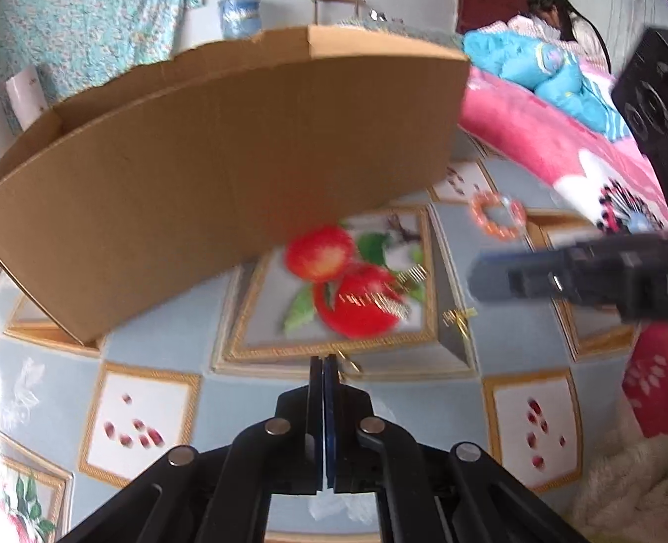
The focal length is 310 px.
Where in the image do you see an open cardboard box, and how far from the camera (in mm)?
(198, 157), 113 mm

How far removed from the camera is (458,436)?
11.5 cm

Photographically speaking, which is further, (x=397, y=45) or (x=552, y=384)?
(x=397, y=45)

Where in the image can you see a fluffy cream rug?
[638, 494]

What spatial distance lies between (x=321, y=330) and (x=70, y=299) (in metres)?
0.14

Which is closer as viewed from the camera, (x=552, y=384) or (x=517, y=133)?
(x=552, y=384)

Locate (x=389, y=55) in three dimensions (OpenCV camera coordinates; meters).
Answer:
(0.029, -0.109, 0.123)

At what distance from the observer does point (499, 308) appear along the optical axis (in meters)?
0.16

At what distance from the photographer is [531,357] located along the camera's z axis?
140 mm

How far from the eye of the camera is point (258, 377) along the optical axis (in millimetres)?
133

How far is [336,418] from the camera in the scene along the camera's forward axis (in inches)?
3.05

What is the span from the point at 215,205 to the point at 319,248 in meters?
0.07

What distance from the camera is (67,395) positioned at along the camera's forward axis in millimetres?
114

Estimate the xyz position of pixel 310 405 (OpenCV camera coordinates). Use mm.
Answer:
(-7, 39, 83)

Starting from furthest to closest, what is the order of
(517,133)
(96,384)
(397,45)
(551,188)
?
(517,133) → (551,188) → (397,45) → (96,384)

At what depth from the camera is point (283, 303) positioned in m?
0.16

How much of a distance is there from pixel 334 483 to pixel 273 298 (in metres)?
0.11

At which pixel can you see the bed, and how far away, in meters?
(519,113), 0.322 meters

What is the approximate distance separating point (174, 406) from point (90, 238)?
0.288 feet

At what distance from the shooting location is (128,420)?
0.11 metres
